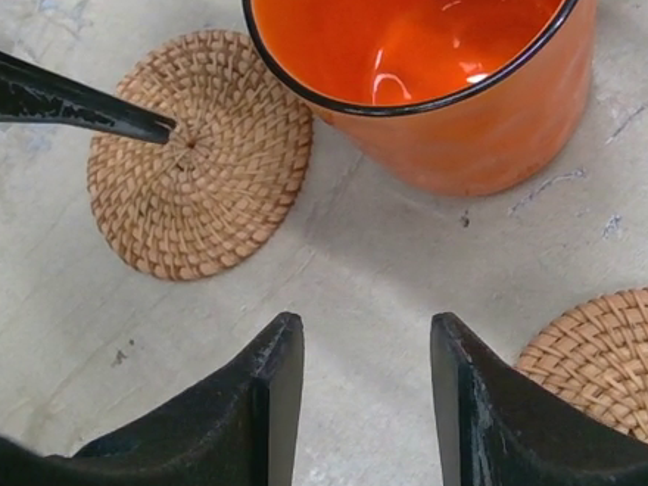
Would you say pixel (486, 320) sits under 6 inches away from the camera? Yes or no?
No
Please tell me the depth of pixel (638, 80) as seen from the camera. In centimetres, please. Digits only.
20.6
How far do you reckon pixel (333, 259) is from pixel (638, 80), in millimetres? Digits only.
122
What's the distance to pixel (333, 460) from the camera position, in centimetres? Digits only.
22.4
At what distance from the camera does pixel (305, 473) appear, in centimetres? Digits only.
22.7
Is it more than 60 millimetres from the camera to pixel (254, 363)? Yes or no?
Yes
